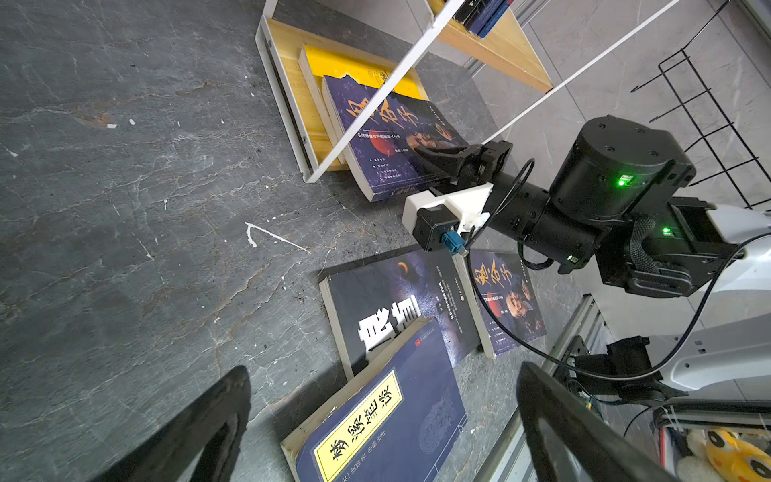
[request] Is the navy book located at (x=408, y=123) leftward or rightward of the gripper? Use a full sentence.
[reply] From the hand's current position, the navy book located at (x=408, y=123) is to the right.
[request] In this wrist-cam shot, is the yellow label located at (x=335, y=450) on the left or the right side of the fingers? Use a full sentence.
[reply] The side of the gripper that the yellow label located at (x=335, y=450) is on is the left.
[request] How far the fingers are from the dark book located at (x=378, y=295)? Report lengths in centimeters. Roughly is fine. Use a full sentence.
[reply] Measured from the fingertips, the dark book located at (x=378, y=295) is 21 cm away.
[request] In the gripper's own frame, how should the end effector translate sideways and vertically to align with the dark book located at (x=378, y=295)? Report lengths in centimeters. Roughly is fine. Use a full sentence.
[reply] Move the gripper 1 cm to the left and 11 cm down.
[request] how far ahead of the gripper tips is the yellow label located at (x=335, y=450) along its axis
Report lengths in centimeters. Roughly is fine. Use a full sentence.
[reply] The approach-axis offset between the TCP and the yellow label located at (x=335, y=450) is 5 cm.
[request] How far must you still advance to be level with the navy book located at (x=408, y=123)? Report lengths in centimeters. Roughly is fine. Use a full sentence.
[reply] Ignoring sideways offset, the navy book located at (x=408, y=123) is ahead of the fingertips along the gripper's axis by 32 cm.
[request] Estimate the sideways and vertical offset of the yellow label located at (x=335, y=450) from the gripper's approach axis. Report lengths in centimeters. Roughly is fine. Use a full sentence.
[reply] The gripper should go 4 cm to the left and 15 cm down.
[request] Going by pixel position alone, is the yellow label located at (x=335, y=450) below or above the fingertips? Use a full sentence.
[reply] In the picture, the yellow label located at (x=335, y=450) is below the fingertips.
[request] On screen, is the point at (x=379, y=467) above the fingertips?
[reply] No.
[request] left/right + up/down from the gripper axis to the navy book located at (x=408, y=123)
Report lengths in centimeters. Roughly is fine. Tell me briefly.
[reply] It's 3 cm to the right and 5 cm up.
